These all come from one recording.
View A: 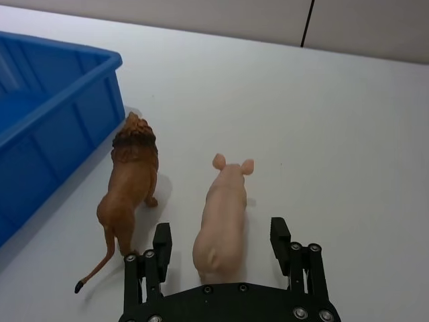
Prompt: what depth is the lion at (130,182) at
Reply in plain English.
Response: I'd estimate 17.8 centimeters.

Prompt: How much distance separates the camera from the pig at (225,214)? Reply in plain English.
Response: It's about 16.4 centimeters away.

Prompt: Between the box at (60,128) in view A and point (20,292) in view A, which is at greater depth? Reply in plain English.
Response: The box at (60,128) in view A is farther.

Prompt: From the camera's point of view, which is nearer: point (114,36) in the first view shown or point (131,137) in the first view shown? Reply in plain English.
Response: Point (131,137) in the first view shown is nearer the lens.

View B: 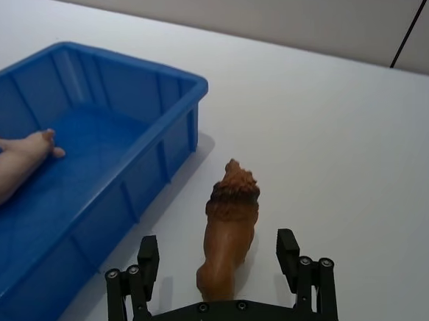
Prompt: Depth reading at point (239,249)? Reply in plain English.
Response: Point (239,249) sits about 17.3 centimeters away.

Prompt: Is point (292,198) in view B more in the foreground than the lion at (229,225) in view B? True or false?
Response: false

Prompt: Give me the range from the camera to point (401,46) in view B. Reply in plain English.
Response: 41.2 centimeters from the camera.

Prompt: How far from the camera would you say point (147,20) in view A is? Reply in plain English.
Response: 51.0 centimeters.

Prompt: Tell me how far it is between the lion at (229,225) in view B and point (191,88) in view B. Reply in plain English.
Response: Estimated: 13.9 centimeters.

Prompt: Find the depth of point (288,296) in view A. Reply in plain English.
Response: Looks like 10.7 centimeters.

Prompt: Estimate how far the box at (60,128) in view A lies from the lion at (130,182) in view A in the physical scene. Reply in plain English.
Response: It comes to 8.9 centimeters.

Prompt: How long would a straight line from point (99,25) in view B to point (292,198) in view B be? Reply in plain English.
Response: About 46.3 centimeters apart.

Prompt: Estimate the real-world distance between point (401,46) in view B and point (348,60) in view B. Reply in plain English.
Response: Close to 6.9 centimeters.

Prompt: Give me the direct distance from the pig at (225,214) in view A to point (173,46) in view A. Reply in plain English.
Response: About 36.9 centimeters.

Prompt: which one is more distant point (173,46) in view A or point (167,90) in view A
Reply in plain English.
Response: Point (173,46) in view A is further away.

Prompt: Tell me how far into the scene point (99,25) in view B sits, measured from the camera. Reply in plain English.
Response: Maybe 51.4 centimeters.

